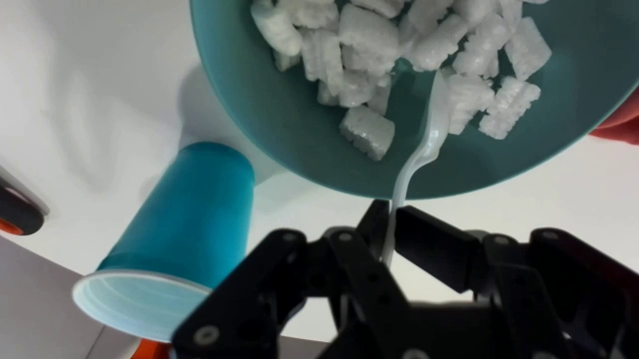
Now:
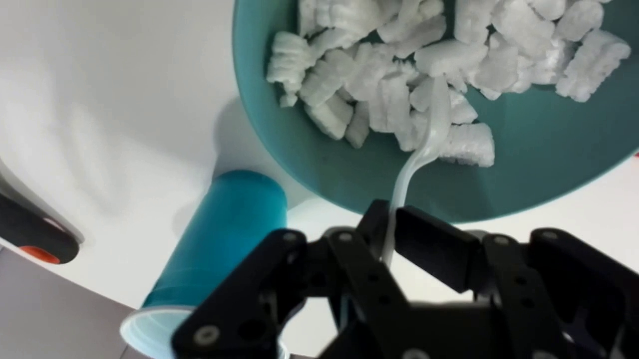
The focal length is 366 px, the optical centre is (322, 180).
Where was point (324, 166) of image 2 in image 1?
[283, 134]
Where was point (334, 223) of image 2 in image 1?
[303, 198]
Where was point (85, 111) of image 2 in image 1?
[44, 75]
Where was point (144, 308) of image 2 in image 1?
[98, 271]
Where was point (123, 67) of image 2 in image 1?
[82, 28]
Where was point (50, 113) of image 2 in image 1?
[7, 76]
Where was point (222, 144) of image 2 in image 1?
[187, 114]
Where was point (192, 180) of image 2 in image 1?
[158, 151]
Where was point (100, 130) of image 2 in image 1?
[60, 96]
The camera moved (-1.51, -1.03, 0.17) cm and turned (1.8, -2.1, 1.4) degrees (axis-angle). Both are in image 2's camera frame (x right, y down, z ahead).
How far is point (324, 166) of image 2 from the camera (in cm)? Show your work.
Match in image 1: (283, 134)
Lens distortion: small
Corrected for the turn = (283, 134) rotated by (-1.8, 2.1, -1.4) degrees = (296, 147)
Disparity in x = 296 − 324 = -28 px
Pixels from centre = 296 − 322 = -26 px
Depth = (focal length × move right − pixels from centre × move ahead) / disparity = (366 × (-1.51) − (-26) × 0.17) / (-28) = (-552.66 − (-4.42)) / (-28) = -548.24 / (-28) = 19.6 cm
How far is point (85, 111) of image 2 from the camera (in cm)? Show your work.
Match in image 1: (44, 75)
Lens distortion: small
Corrected for the turn = (44, 75) rotated by (-1.8, 2.1, -1.4) degrees = (64, 96)
Disparity in x = 64 − 85 = -21 px
Pixels from centre = 64 − 322 = -258 px
Depth = (focal length × move right − pixels from centre × move ahead) / disparity = (366 × (-1.51) − (-258) × 0.17) / (-21) = (-552.66 − (-43.86)) / (-21) = -508.8 / (-21) = 24.2 cm
